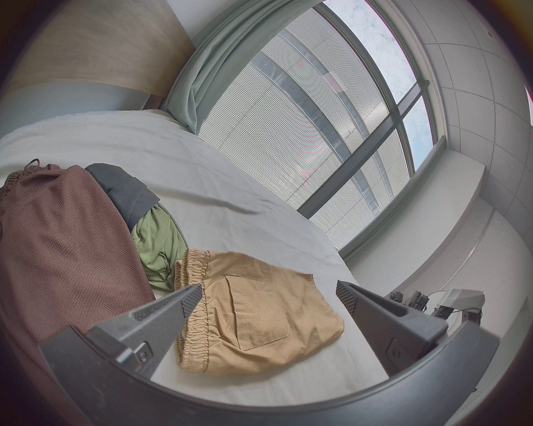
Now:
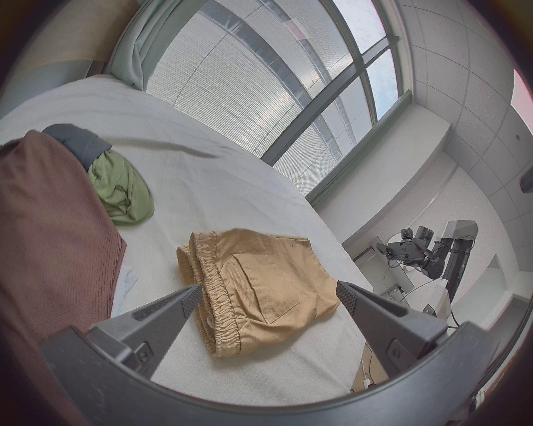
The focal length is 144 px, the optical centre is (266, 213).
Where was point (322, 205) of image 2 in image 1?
[358, 260]
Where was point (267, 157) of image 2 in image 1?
[305, 208]
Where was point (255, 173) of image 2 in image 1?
[292, 228]
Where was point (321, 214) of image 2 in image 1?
[353, 268]
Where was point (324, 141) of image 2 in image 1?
[362, 194]
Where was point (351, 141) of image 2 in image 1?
[388, 193]
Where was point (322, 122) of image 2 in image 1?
[361, 175]
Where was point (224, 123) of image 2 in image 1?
[266, 173]
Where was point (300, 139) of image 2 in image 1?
[338, 192]
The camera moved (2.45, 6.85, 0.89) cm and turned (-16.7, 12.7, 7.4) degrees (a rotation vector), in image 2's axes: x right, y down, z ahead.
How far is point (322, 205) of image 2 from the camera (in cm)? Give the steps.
Match in image 1: (358, 260)
Lens distortion: too large to triangulate
Depth ~ 216.9 cm
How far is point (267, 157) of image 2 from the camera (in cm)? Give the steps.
Match in image 1: (305, 208)
Lens distortion: small
Without the rotation = (305, 208) rotated by (16.7, -12.7, -7.4) degrees = (270, 162)
Shift in y = 162 - 157 = 5 px, too small to triangulate
Depth ~ 148.6 cm
